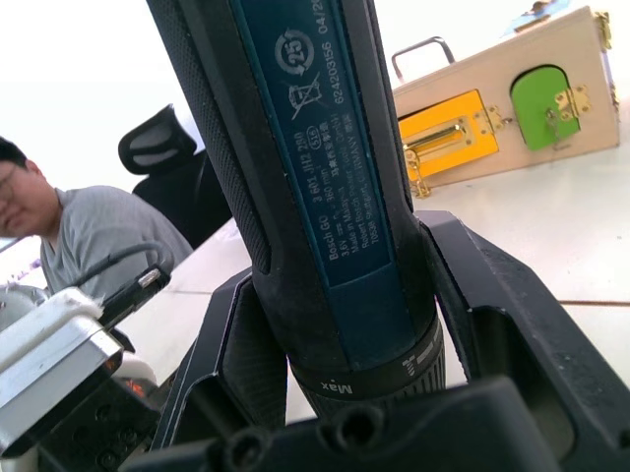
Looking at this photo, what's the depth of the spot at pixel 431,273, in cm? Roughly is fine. 8
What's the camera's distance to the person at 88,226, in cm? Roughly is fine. 89
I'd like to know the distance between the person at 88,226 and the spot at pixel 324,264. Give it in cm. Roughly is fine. 99
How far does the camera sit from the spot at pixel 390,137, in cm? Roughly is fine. 6
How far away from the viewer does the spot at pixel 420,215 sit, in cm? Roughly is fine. 8
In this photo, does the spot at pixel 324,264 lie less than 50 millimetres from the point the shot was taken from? No.
